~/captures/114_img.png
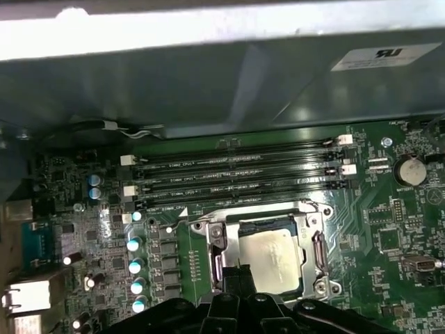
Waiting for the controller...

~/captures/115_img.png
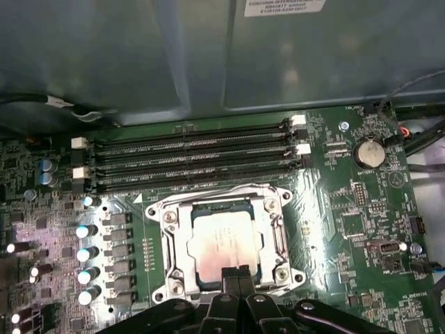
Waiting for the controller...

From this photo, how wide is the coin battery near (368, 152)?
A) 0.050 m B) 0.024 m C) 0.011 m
B)
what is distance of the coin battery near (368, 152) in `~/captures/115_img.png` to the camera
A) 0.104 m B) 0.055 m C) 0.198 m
C)
